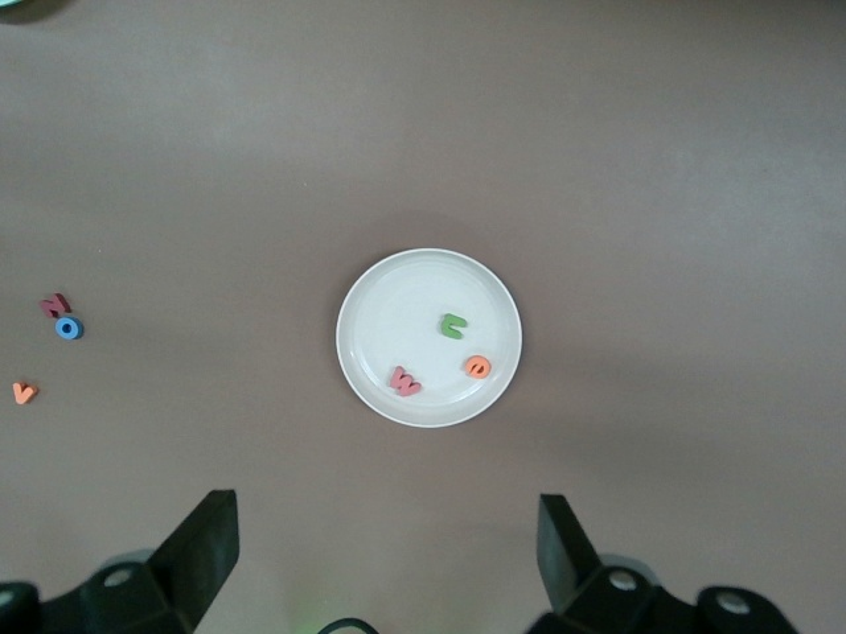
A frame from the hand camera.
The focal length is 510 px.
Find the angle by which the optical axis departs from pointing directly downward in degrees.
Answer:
12°
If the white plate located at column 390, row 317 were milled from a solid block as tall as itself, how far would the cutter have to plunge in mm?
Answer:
17 millimeters
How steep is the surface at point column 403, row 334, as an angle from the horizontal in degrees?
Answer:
2°
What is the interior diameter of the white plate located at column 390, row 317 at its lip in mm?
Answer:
188 millimeters
